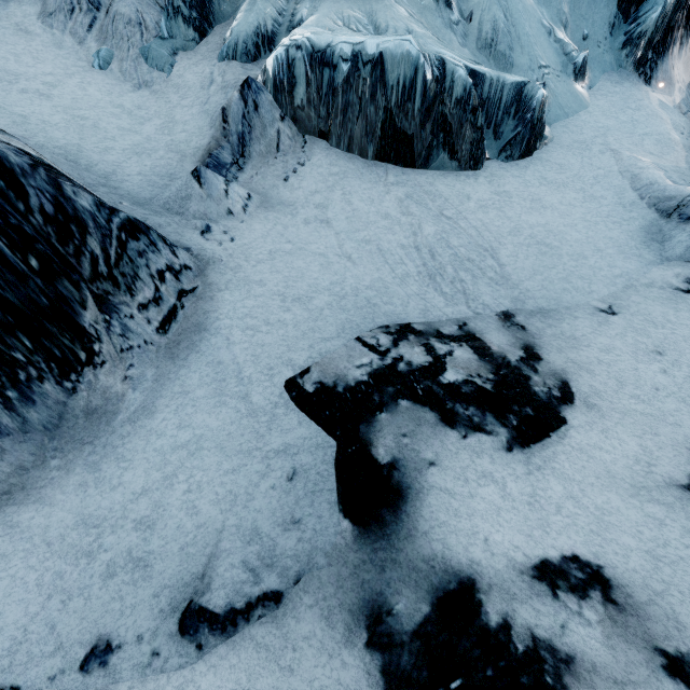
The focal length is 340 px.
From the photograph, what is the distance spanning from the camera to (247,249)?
4207mm

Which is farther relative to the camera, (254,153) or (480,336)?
(254,153)

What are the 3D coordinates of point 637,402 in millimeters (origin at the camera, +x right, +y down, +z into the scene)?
(2882, 568, 3396)

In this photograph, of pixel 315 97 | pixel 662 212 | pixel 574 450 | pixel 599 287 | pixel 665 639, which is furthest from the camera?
pixel 662 212

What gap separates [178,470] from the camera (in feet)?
9.90

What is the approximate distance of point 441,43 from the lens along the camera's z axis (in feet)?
18.5

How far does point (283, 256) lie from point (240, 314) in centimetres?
100

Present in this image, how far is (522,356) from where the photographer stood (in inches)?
148

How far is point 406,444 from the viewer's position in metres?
3.07

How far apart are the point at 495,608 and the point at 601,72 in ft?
34.7

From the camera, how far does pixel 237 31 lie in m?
5.56

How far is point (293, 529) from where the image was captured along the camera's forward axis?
2.78 meters

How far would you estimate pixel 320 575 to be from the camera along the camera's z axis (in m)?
2.63

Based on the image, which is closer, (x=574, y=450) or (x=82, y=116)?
(x=574, y=450)

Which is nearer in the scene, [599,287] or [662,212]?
[599,287]

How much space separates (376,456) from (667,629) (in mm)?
2057

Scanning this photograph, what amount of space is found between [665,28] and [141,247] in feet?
39.4

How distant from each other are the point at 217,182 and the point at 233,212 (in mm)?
399

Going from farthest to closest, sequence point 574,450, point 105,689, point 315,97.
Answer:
point 315,97, point 574,450, point 105,689

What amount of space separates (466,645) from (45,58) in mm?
8772

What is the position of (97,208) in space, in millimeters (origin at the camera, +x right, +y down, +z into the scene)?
(-2283, -1259, 3184)

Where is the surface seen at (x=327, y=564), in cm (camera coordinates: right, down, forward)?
(-14, 169, 266)

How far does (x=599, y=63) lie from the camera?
769cm
